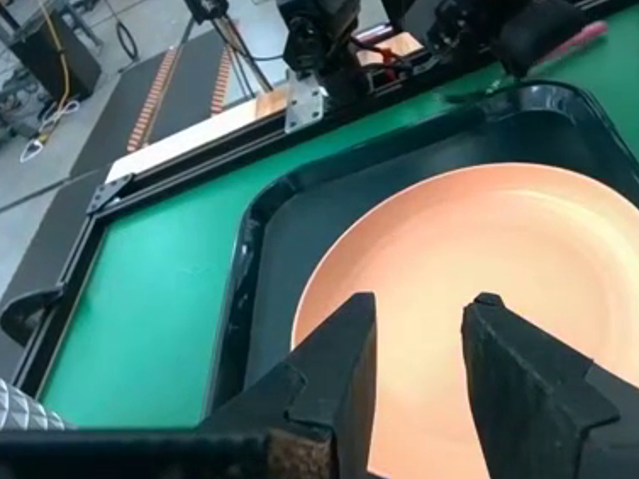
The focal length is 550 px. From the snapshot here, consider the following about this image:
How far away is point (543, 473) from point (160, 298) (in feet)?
1.907

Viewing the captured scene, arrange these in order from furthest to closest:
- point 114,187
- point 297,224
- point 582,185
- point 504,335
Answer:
1. point 114,187
2. point 297,224
3. point 582,185
4. point 504,335

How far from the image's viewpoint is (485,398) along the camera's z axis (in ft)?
0.289

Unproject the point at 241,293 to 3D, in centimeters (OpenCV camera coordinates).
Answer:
(-7.3, 5.1, 53.6)

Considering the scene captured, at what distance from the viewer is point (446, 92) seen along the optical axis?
64.6cm

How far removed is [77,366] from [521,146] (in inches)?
19.75

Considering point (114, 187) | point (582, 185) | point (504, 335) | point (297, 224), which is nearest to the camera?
point (504, 335)

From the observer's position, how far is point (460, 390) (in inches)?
14.17

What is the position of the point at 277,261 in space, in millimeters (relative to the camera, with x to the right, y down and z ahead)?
(-42, 22, 568)

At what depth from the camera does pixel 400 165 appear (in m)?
0.592

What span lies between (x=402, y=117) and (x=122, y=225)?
0.414 meters

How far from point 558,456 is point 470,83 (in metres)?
0.628

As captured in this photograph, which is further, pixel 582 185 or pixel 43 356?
pixel 43 356

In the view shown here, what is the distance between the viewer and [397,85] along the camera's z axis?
0.668 metres

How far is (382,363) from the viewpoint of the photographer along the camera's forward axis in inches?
15.85

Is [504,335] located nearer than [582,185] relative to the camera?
Yes

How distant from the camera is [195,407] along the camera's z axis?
47.2 centimetres

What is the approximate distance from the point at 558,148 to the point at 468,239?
141 millimetres

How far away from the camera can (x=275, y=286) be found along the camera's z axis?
539 millimetres

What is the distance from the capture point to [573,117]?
51.1 cm

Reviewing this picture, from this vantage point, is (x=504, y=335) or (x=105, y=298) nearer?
(x=504, y=335)

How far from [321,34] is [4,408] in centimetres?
45.9

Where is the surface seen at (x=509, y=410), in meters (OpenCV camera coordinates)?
(0.028, 0.025, 0.078)
